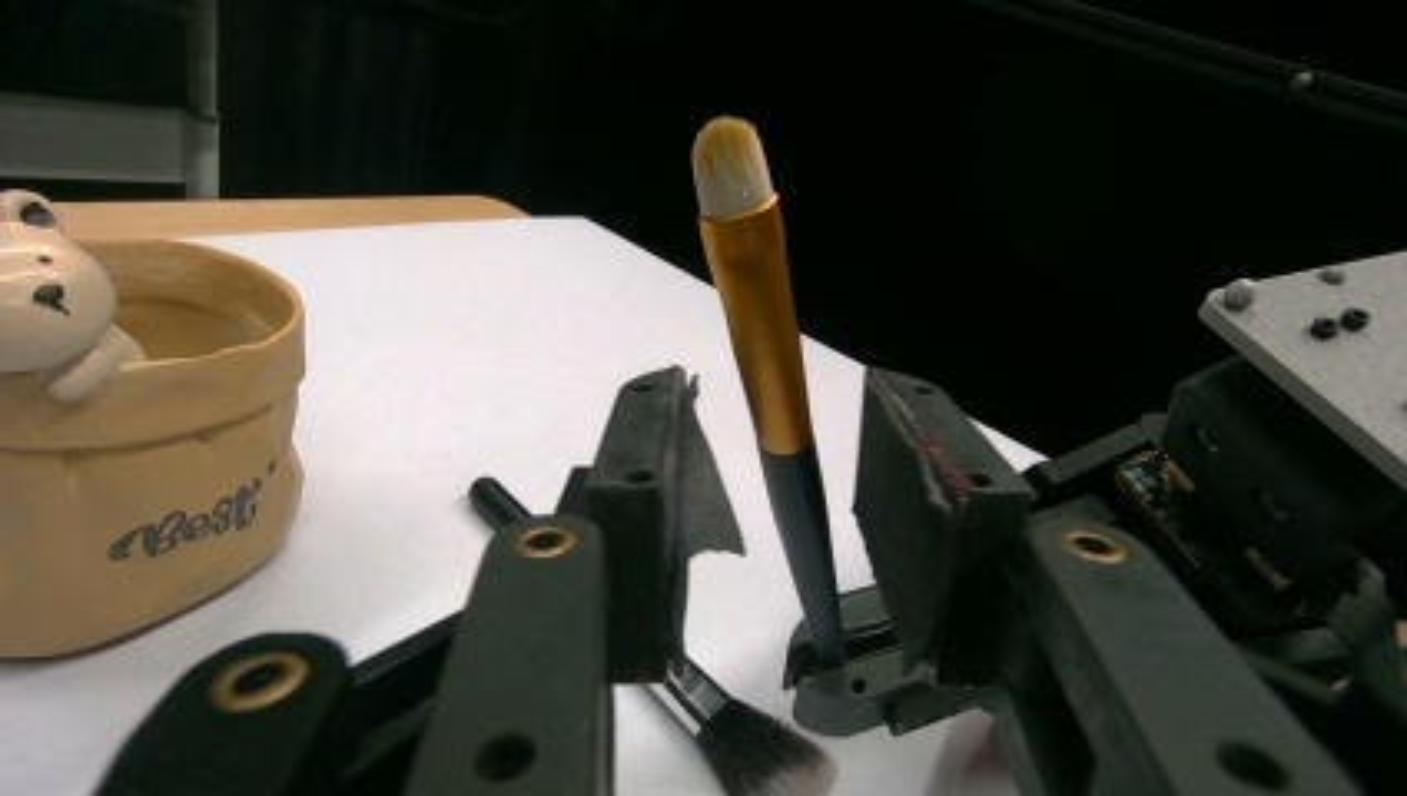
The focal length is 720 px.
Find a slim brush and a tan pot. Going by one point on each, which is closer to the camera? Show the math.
Slim brush: at (741, 207), depth ≈ 6.9 cm
Tan pot: at (147, 472), depth ≈ 15.8 cm
Depths: 6.9 < 15.8
Closer: slim brush
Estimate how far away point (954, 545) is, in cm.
7.5
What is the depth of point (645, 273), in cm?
53.3
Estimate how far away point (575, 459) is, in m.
0.31
